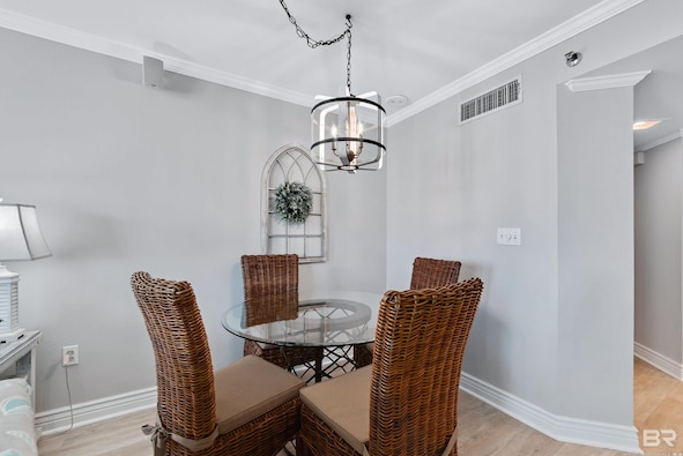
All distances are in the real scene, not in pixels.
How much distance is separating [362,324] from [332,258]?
128cm

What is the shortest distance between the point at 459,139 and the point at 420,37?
0.89 metres

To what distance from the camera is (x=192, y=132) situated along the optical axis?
237cm

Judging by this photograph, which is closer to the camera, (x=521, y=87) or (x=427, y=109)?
(x=521, y=87)

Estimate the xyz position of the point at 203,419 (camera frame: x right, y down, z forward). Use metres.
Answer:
(-0.50, 0.70, 1.12)

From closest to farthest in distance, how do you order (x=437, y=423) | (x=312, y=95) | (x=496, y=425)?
1. (x=437, y=423)
2. (x=496, y=425)
3. (x=312, y=95)

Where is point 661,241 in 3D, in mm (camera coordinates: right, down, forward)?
(2944, 129, 2756)

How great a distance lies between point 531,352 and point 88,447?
2733 mm

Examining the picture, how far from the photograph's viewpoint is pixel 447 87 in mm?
2580

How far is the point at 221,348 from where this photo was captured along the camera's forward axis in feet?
8.04

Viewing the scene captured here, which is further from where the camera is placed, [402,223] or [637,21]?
[402,223]

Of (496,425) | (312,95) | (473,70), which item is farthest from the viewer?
(312,95)

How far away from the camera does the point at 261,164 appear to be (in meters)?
2.64

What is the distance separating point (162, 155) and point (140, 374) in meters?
1.55

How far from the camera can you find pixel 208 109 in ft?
8.00

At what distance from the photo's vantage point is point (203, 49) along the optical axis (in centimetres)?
217

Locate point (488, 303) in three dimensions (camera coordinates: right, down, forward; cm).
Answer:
(110, 57, 228)

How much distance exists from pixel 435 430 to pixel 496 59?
7.70ft

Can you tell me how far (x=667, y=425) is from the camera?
1864mm

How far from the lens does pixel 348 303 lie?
2192mm

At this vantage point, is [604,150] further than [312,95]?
No

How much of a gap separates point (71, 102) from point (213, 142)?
838mm

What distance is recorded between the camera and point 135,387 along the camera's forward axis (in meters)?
2.17
